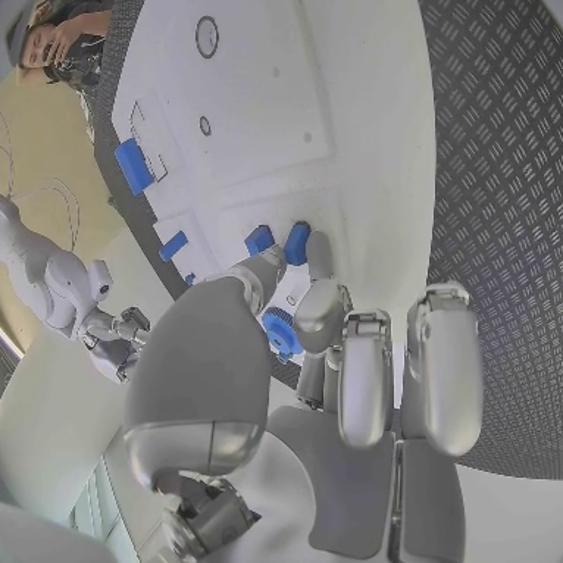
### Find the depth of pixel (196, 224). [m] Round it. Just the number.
0.22

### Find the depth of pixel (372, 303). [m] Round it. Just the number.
0.14

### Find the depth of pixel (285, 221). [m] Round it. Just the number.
0.13

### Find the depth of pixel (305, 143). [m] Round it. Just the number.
0.10

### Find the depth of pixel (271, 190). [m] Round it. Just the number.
0.13

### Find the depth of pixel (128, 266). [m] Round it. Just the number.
1.07

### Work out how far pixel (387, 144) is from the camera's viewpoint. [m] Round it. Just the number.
0.08

